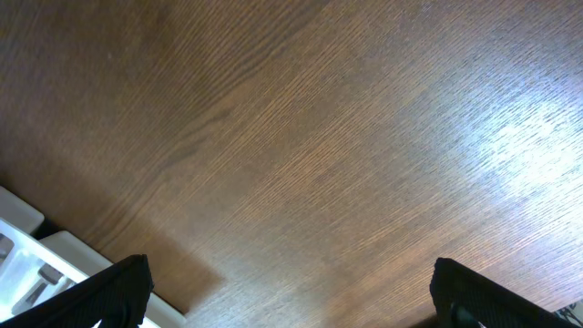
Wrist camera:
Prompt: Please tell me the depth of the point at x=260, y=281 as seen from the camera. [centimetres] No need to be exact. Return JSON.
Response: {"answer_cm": 34}

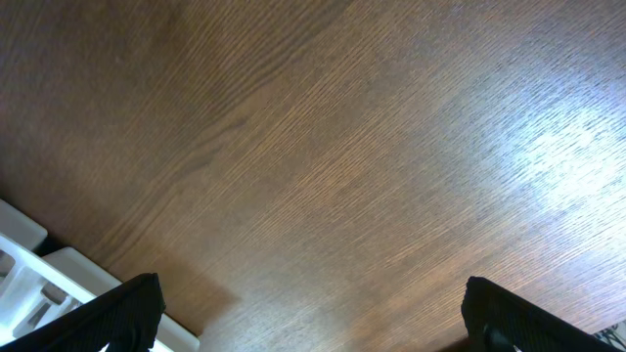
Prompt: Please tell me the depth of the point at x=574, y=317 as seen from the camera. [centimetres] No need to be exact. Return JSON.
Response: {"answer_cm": 30}

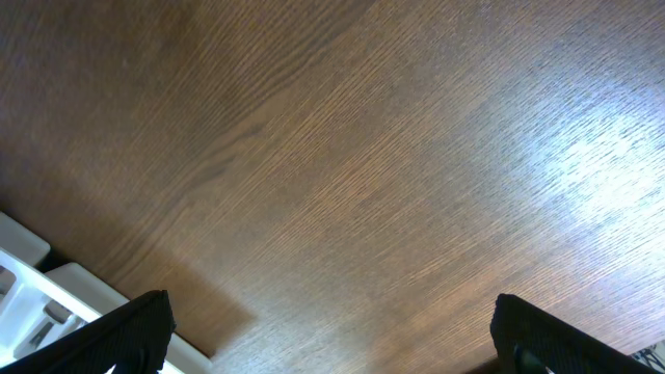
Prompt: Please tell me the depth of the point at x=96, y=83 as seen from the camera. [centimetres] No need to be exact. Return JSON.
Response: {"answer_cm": 26}

